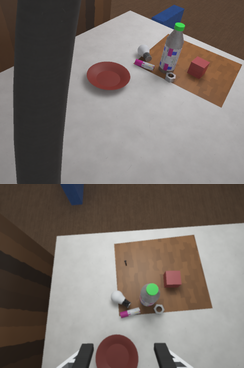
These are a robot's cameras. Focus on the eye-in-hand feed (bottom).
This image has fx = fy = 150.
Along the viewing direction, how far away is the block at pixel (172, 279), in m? Estimated at 0.513 m.
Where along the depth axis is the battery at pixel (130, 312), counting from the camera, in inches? The battery at pixel (130, 312) sits about 20.5 in away.
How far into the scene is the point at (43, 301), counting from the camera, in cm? Its depth is about 76.4 cm.
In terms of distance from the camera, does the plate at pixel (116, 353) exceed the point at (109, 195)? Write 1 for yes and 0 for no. 0
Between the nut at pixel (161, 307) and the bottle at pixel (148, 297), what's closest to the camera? I'd say the bottle.
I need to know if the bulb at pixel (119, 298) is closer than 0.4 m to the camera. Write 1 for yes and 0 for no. 0
